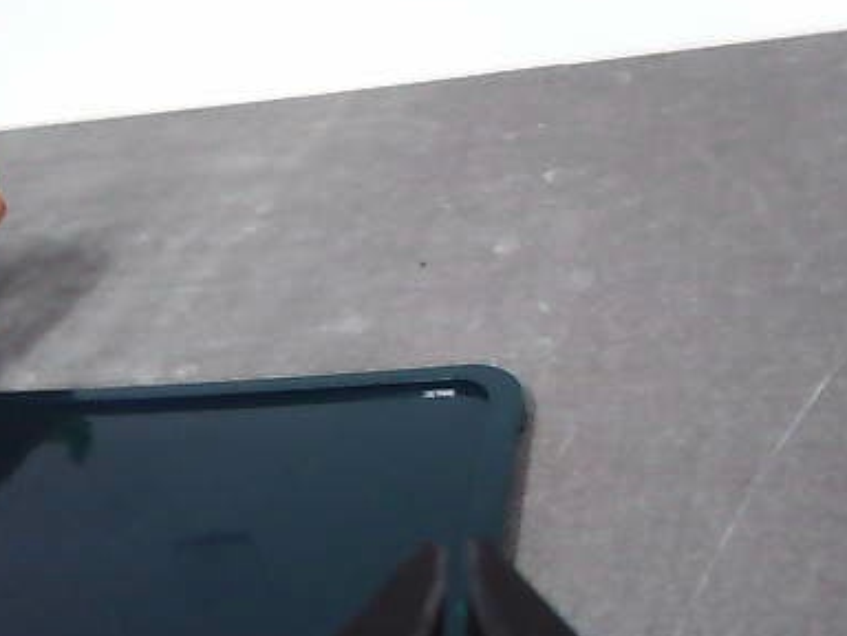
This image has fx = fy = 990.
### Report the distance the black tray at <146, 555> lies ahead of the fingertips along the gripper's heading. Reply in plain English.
Ignoring sideways offset, the black tray at <146, 555> is ahead of the fingertips along the gripper's pointing direction by 17.4 centimeters.

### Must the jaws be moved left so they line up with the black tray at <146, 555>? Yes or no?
Yes

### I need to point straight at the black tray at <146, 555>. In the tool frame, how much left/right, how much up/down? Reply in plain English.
In the end effector's frame, pointing the fingers straight at the black tray at <146, 555> calls for a shift of 10.0 centimeters left and 11.5 centimeters down.

